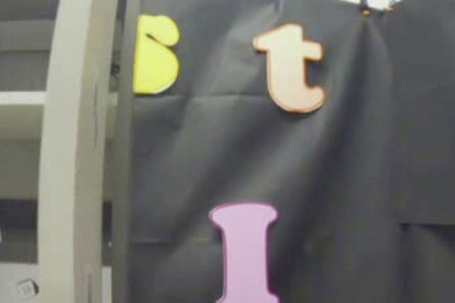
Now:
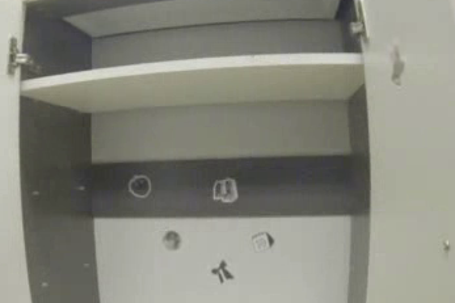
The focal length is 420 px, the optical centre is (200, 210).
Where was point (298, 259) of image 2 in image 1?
out of view
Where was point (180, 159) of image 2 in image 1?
out of view
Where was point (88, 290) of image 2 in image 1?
out of view
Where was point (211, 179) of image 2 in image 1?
out of view
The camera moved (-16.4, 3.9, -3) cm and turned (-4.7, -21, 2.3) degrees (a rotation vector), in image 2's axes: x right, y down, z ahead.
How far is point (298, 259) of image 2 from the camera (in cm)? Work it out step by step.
Same point in image 1: out of view, so can't triangulate
Depth: about 83.5 cm
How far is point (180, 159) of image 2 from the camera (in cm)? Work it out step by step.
Same point in image 1: out of view, so can't triangulate
Depth: about 84.8 cm
